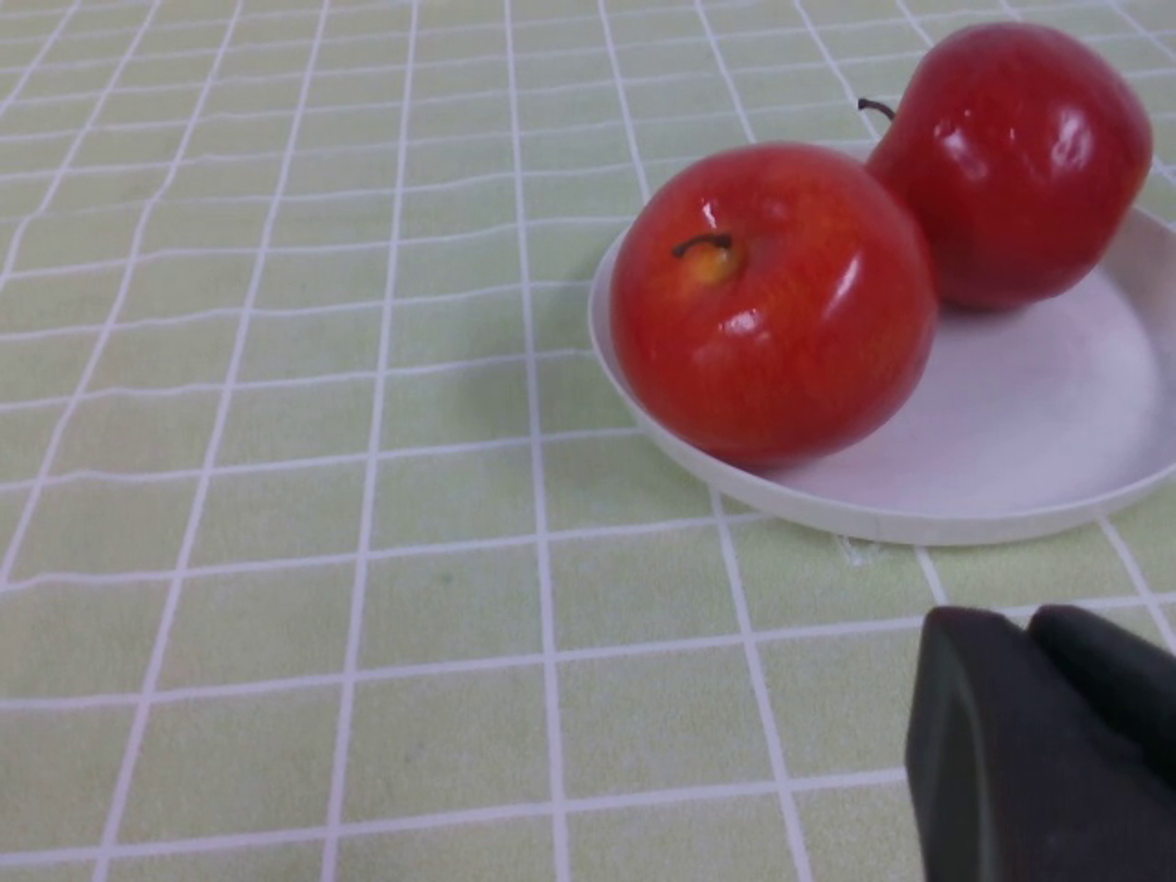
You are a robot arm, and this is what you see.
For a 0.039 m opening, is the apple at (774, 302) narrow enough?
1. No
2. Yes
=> 1.
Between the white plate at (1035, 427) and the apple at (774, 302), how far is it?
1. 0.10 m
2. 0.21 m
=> 1.
